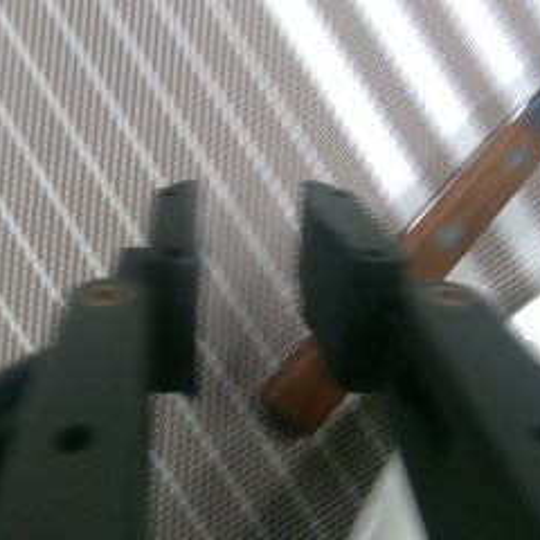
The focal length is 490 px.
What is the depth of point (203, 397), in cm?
12.4
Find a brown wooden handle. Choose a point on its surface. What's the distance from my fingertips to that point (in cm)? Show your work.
Where the fingertips would meet: at (240, 249), depth ~ 10.8 cm
Brown wooden handle: at (437, 239), depth ~ 12.2 cm
Ahead = object depth - fingertip depth = 12.2 - 10.8 = 1.4 cm
Right of the fingertips ~ 5.0 cm
Down from the fingertips ~ -0.3 cm
Distance = sqrt(ahead**2 + right**2 + down**2) = sqrt(1.4**2 + 5.0**2 + (-0.3)**2) = 5.2 cm
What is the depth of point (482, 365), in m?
0.064
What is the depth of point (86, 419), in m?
0.055
